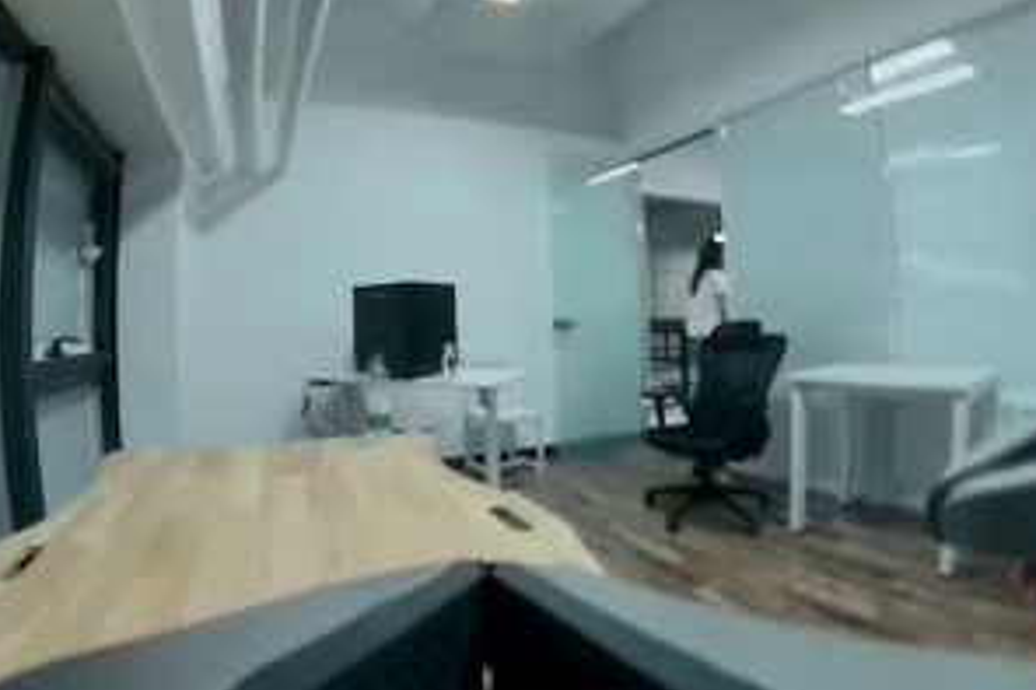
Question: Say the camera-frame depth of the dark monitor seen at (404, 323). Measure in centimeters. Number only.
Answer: 260.8

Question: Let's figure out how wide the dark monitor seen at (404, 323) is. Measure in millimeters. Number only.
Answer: 539

